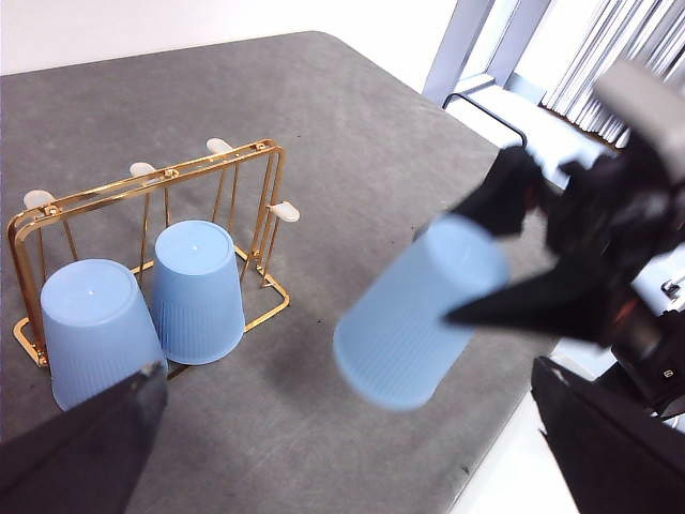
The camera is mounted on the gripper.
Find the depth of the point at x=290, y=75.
942 millimeters.

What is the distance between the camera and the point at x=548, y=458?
512 millimeters.

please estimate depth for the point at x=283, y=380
482 millimeters.

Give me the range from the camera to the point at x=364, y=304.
332 millimeters.

